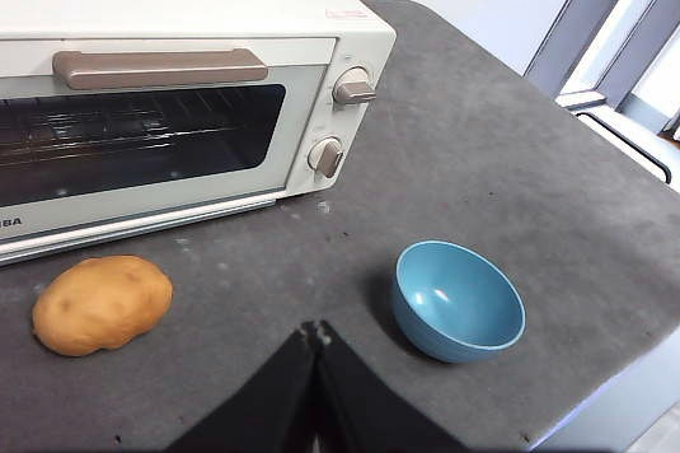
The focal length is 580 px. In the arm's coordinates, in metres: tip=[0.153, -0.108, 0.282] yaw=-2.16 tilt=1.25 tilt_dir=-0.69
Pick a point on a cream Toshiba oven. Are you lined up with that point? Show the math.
Cream Toshiba oven: pixel (129, 108)
Spot straight below the gripper: below the picture
Error right in the picture ~ -0.099 m
Error up in the picture ~ 0.284 m
Picture right, in the arm's axes = (cos(yaw), sin(yaw)) = (cos(-2.16), sin(-2.16)) = (-0.556, -0.831)
Picture up, in the arm's axes = (-sin(yaw), cos(yaw)) = (0.831, -0.556)
Move = error right * picture right + error up * picture up = -0.099 * (-0.556, -0.831) + 0.284 * (0.831, -0.556) = (0.291, -0.076) m
Goal = tip + move = (0.153, -0.108) + (0.291, -0.076) = (0.444, -0.184) m
Distance to move = sqrt(0.291**2 + (-0.076)**2) = 0.301 m
Lined up (within 0.02 m)? 0.301 >= 0.02, so no
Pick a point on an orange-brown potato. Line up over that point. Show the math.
Orange-brown potato: pixel (103, 303)
Spot straight below the gripper: below the picture
Error right in the picture ~ -0.086 m
Error up in the picture ~ 0.189 m
Picture right, in the arm's axes = (cos(yaw), sin(yaw)) = (cos(-2.16), sin(-2.16)) = (-0.556, -0.831)
Picture up, in the arm's axes = (-sin(yaw), cos(yaw)) = (0.831, -0.556)
Move = error right * picture right + error up * picture up = -0.086 * (-0.556, -0.831) + 0.189 * (0.831, -0.556) = (0.205, -0.034) m
Goal = tip + move = (0.153, -0.108) + (0.205, -0.034) = (0.358, -0.142) m
Distance to move = sqrt(0.205**2 + (-0.034)**2) = 0.208 m
Lined up before moving (within 0.02 m)? 0.208 >= 0.02, so no
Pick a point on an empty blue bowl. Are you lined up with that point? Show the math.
Empty blue bowl: pixel (458, 300)
Spot straight below the gripper: below the picture
Error right in the picture ~ 0.215 m
Error up in the picture ~ 0.299 m
Picture right, in the arm's axes = (cos(yaw), sin(yaw)) = (cos(-2.16), sin(-2.16)) = (-0.556, -0.831)
Picture up, in the arm's axes = (-sin(yaw), cos(yaw)) = (0.831, -0.556)
Move = error right * picture right + error up * picture up = 0.215 * (-0.556, -0.831) + 0.299 * (0.831, -0.556) = (0.129, -0.345) m
Goal = tip + move = (0.153, -0.108) + (0.129, -0.345) = (0.282, -0.453) m
Distance to move = sqrt(0.129**2 + (-0.345)**2) = 0.368 m
Lined up (within 0.02 m)? 0.368 >= 0.02, so no
